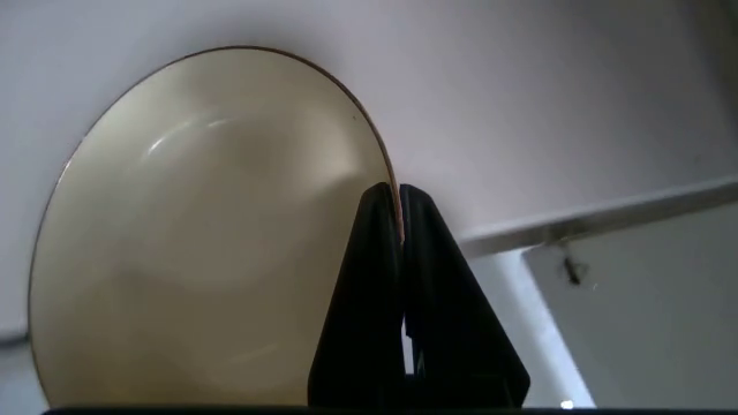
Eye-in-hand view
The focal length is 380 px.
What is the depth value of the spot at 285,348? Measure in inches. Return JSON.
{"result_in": 5.8}
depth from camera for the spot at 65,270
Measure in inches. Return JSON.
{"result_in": 5.9}
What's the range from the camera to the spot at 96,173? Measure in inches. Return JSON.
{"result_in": 6.2}
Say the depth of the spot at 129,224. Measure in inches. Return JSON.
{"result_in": 6.4}
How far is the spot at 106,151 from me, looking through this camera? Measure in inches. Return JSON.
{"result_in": 6.3}
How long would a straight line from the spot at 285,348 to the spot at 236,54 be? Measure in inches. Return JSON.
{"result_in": 4.6}
